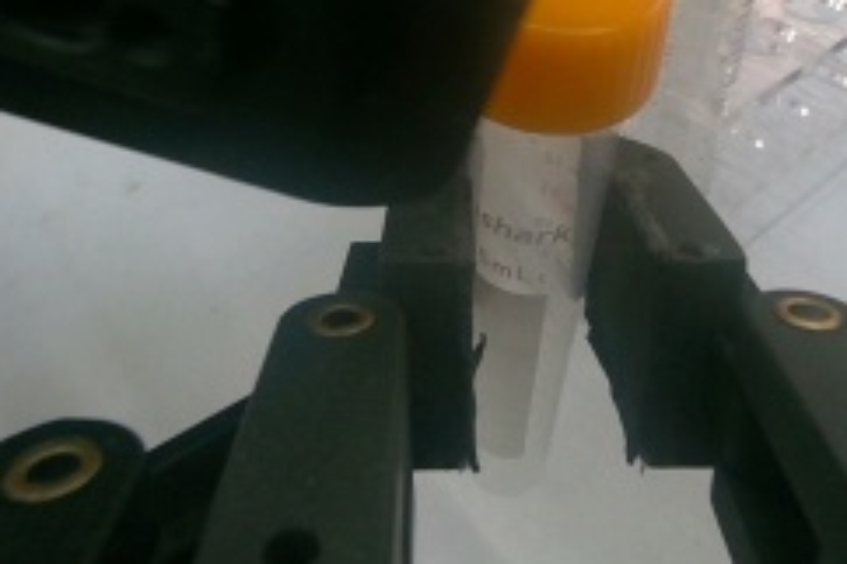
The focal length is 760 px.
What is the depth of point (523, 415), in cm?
11.1
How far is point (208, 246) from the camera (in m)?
0.246
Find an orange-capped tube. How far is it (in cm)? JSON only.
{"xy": [575, 82], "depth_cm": 6.7}
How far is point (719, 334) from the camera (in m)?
0.079
